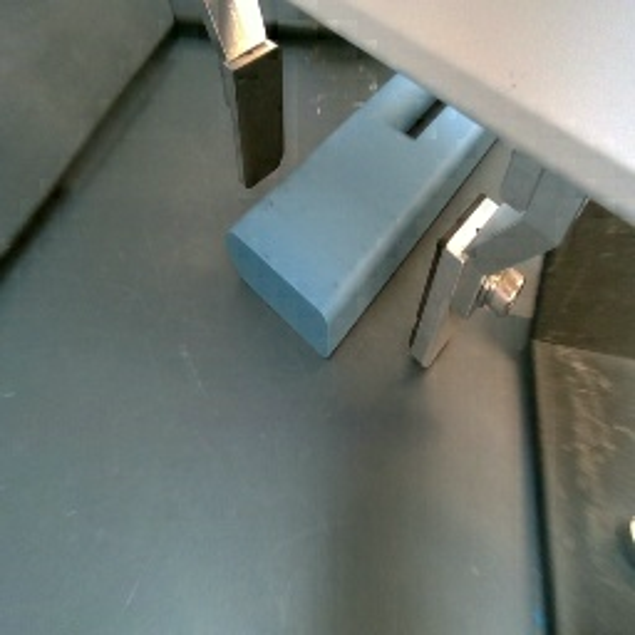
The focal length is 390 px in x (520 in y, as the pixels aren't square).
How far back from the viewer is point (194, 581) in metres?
0.11

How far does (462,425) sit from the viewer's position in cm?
12.3

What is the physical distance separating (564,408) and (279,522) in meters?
0.09

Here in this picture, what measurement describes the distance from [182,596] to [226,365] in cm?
5.5

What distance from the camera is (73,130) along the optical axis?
18.9cm

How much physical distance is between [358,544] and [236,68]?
0.12 meters

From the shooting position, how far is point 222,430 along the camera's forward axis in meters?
0.13

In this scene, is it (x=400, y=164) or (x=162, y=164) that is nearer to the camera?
(x=400, y=164)

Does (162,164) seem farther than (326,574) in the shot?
Yes

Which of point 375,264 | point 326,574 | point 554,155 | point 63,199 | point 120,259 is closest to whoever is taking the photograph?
point 554,155

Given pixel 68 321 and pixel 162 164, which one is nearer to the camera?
pixel 68 321

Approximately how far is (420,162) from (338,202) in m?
0.04

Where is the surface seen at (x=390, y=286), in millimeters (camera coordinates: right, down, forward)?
(31, -10, 150)

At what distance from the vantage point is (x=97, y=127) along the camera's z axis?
0.658ft

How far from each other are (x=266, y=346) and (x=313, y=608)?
2.58 inches

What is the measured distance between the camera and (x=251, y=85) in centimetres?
14.2

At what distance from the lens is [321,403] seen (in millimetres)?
129

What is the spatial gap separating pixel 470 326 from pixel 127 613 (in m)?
0.13

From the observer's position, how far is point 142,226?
0.568 ft

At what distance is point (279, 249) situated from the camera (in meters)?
0.13

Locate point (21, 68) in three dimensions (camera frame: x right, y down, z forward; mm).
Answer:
(-133, -87, 178)

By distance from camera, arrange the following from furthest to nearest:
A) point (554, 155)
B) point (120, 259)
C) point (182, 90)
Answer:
1. point (182, 90)
2. point (120, 259)
3. point (554, 155)

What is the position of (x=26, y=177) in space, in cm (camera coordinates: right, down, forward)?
(-12.6, -4.8, 17.1)
